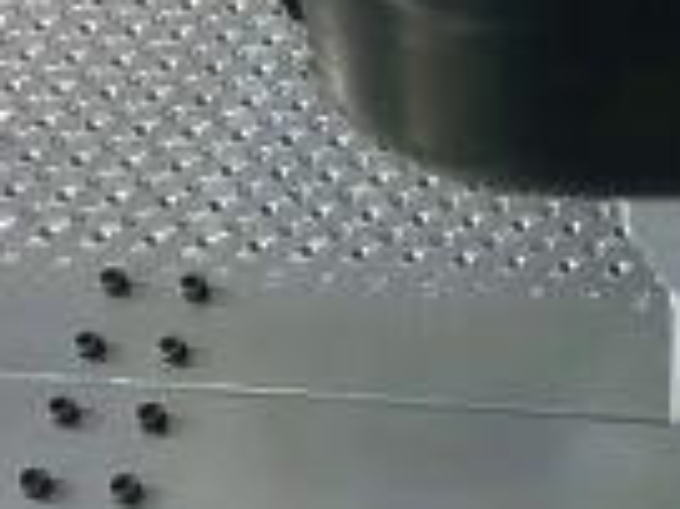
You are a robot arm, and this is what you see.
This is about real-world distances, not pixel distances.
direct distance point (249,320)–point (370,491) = 9.2 cm.
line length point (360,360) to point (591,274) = 9.4 cm.
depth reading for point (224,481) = 53.3 cm.
